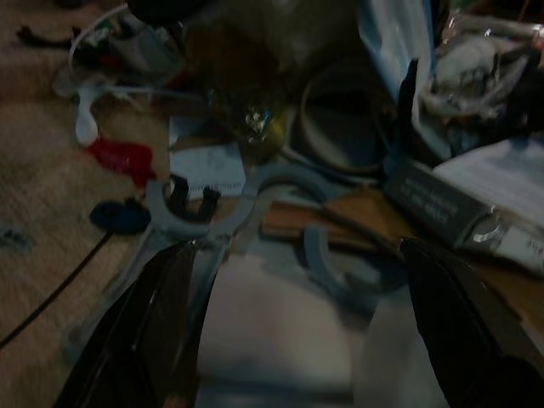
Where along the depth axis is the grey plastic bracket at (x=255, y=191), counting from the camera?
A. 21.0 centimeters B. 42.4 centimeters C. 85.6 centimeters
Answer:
A.
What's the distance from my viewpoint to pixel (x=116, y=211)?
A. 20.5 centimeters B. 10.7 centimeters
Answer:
A.
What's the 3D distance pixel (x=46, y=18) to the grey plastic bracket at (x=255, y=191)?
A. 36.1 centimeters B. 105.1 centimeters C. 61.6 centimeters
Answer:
A.
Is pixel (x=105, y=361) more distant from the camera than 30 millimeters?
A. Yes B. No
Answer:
A.
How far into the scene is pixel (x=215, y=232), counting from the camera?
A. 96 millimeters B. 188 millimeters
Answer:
B.
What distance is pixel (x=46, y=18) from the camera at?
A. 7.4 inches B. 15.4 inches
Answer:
B.
